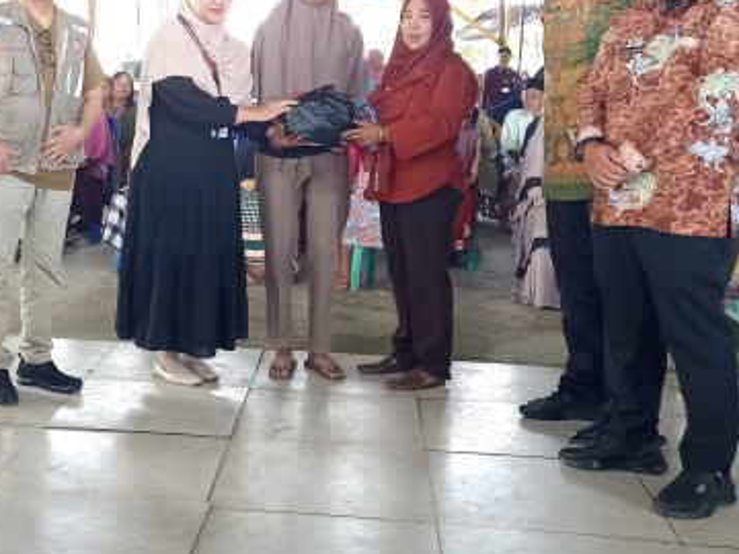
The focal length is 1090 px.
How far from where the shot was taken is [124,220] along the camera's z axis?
361cm

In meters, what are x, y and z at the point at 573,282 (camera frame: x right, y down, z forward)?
(0.60, 0.01, 3.38)

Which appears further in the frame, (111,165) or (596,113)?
(111,165)

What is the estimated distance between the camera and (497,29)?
22.1 m

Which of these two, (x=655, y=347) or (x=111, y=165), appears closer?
(x=655, y=347)

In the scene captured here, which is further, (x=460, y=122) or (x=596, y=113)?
(x=460, y=122)

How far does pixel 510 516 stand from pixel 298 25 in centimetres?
174

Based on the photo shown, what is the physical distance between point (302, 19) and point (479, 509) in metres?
1.71

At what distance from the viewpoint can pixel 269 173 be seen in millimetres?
3636

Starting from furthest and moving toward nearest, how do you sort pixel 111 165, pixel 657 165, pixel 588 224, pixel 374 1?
1. pixel 374 1
2. pixel 111 165
3. pixel 588 224
4. pixel 657 165

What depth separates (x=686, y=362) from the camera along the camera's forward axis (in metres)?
2.79

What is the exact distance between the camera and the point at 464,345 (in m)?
4.50

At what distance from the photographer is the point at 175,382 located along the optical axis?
3658 mm

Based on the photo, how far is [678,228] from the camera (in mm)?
2690

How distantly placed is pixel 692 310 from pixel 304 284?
10.0 feet

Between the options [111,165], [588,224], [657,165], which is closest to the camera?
[657,165]

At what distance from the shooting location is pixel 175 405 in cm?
343

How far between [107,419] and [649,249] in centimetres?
161

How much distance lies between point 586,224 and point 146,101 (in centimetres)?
140

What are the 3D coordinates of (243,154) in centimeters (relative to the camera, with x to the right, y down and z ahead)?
(-68, -66, 584)

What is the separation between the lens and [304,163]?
364 cm

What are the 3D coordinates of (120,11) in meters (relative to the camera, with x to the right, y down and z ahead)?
(-5.12, -5.47, 21.78)

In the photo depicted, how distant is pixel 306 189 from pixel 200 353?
65 cm
